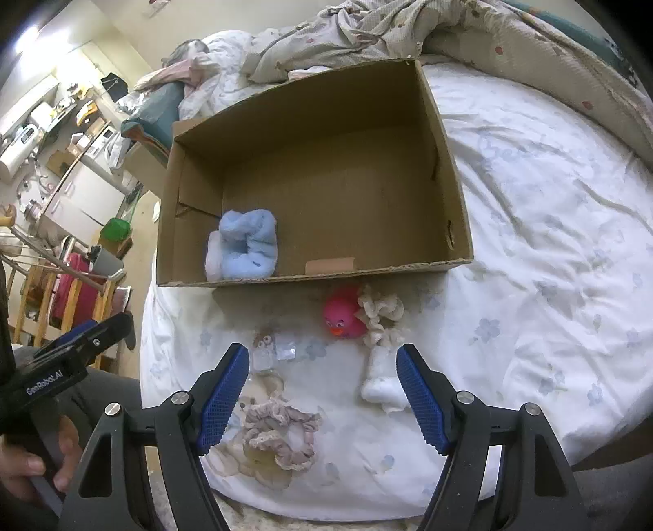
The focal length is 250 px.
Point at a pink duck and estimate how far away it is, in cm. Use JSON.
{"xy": [343, 314], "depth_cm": 20.4}
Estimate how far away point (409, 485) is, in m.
0.152
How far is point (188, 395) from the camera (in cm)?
7.2
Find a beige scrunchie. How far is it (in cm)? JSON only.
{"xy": [281, 432], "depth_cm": 20.1}
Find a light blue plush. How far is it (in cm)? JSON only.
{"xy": [248, 244], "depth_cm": 26.5}
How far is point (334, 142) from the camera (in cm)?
27.0
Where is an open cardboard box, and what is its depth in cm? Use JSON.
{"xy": [457, 213], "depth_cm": 15.0}
